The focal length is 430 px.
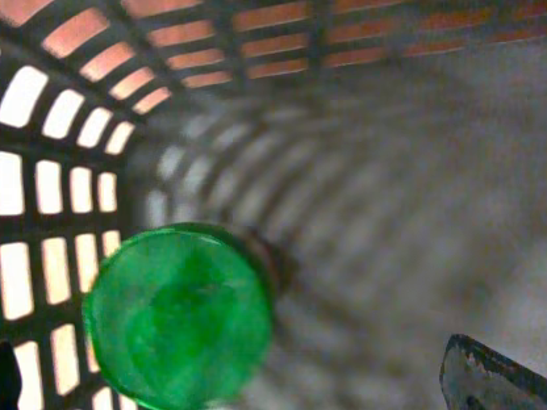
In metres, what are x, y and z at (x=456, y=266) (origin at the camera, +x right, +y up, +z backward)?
(0.091, -0.031, -0.221)

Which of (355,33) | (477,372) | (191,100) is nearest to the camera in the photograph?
(477,372)

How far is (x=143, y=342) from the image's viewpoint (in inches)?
5.65

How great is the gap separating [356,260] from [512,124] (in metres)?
0.10

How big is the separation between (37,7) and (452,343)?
141 mm

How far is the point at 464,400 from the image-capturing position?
0.297 ft

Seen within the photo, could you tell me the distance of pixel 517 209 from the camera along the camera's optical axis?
220 mm

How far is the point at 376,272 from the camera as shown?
223mm

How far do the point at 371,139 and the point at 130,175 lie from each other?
0.416 feet

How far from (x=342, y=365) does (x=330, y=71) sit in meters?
0.15

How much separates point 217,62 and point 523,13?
0.406ft

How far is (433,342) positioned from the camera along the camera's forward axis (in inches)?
8.67

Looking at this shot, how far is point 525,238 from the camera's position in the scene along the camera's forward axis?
220 mm

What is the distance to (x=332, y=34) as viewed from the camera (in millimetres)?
172

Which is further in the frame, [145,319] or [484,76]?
[484,76]

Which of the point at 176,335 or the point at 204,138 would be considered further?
the point at 204,138

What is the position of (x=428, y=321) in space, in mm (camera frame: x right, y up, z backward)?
(77, -59, -221)

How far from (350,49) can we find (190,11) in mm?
75

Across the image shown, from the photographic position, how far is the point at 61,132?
0.16 metres

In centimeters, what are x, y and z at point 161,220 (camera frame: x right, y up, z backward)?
(-6.1, -0.8, -22.6)

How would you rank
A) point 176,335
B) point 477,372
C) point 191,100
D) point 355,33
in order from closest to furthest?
point 477,372 < point 176,335 < point 355,33 < point 191,100

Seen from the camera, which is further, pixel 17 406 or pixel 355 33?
pixel 355 33

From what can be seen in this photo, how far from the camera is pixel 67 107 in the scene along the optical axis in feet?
0.53
